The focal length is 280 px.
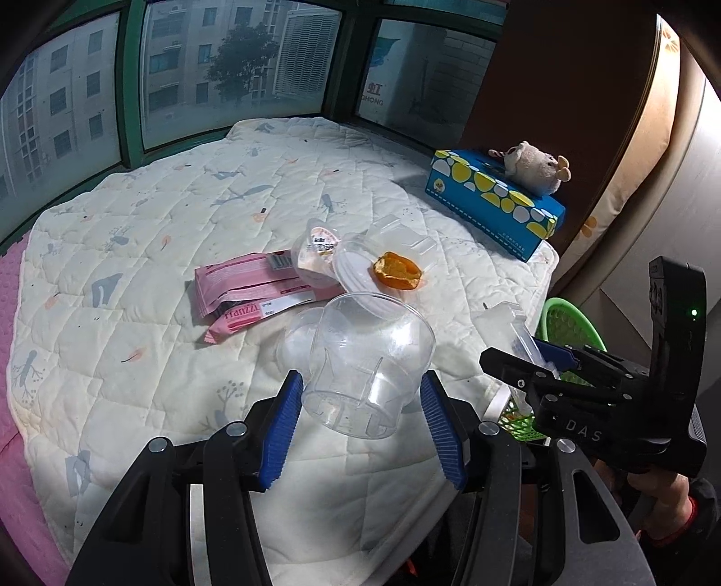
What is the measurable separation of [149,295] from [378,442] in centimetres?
25.3

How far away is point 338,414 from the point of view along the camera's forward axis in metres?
0.127

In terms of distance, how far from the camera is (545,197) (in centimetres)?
38.4

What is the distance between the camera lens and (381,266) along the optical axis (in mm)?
273

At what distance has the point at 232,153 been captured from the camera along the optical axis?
455 mm

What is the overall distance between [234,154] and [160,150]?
207mm

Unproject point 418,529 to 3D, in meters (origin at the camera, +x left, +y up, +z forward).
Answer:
(-0.042, -0.159, 0.147)

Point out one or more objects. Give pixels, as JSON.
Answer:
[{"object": "pink mat", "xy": [4, 331]}, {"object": "clear plastic cup", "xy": [369, 364]}]

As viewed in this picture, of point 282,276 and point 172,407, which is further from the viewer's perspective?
point 282,276

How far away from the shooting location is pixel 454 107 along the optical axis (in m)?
0.918

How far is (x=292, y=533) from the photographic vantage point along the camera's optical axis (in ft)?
0.427

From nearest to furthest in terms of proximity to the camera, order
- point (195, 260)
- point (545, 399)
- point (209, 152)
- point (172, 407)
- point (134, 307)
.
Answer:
point (545, 399) → point (172, 407) → point (134, 307) → point (195, 260) → point (209, 152)

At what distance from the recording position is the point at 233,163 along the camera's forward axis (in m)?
0.426

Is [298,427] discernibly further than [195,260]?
No

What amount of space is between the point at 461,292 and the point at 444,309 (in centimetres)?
4.0

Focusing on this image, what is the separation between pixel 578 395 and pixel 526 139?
510 millimetres

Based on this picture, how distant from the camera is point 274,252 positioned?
26.8cm

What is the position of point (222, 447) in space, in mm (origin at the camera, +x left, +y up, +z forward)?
(40, -41, 66)
